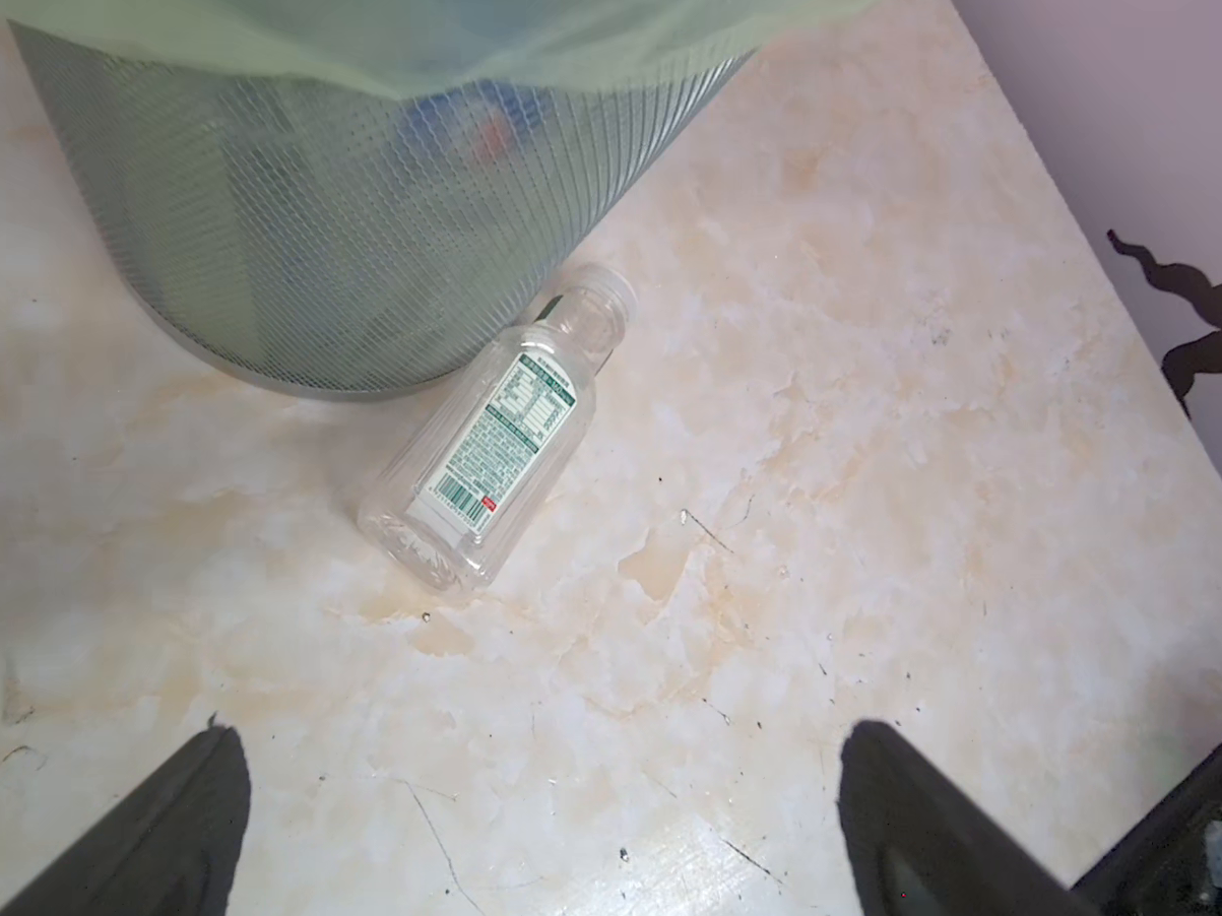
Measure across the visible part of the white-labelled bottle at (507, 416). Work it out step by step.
Actual size: about 5.5 cm
Edge pixels: (456, 377), (566, 463)
Apparent size = sqrt((566 - 456)^2 + (463 - 377)^2) = 140 px
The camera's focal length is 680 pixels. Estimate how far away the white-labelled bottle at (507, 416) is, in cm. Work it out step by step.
Depth = focal length * actual size / apparent size = 680 * 5.5 / 140 = 26.7 cm
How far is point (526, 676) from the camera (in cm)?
29.6
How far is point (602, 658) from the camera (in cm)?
31.2
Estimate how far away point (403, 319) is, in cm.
23.0
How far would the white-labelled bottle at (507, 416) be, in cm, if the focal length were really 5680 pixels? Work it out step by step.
Depth = focal length * actual size / apparent size = 5680 * 5.5 / 140 = 223.1 cm
